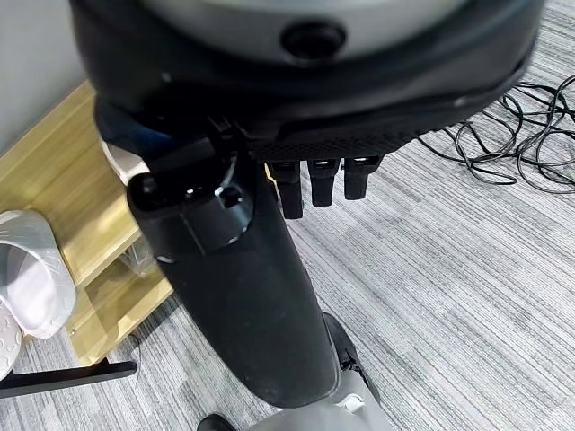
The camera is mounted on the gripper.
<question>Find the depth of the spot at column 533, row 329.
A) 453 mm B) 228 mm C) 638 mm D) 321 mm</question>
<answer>A) 453 mm</answer>
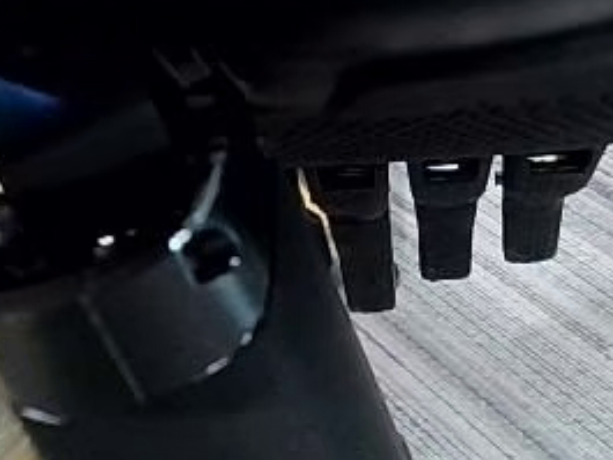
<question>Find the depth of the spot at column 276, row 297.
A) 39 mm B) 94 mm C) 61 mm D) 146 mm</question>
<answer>C) 61 mm</answer>
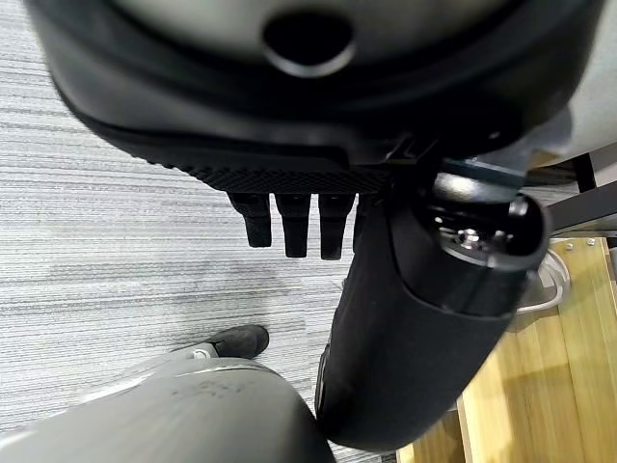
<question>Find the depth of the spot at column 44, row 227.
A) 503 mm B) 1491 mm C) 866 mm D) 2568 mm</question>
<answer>A) 503 mm</answer>
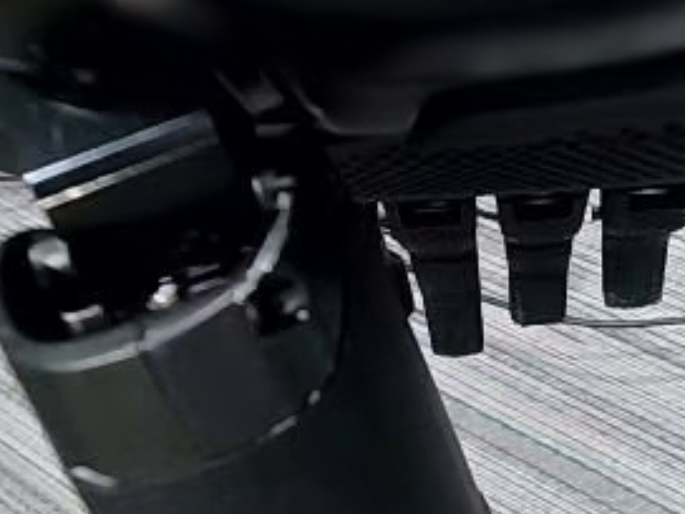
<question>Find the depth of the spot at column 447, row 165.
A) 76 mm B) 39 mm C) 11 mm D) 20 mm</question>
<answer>A) 76 mm</answer>
